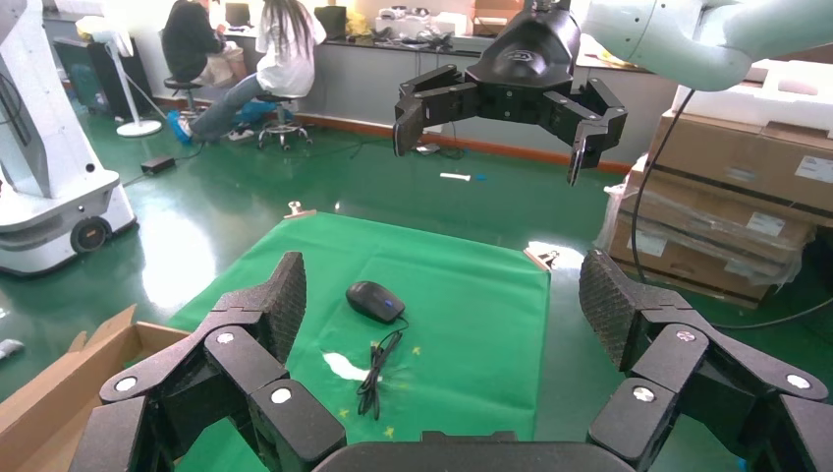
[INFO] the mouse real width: 5.8 cm.
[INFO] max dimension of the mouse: 9.8 cm.
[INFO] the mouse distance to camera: 70.3 cm.
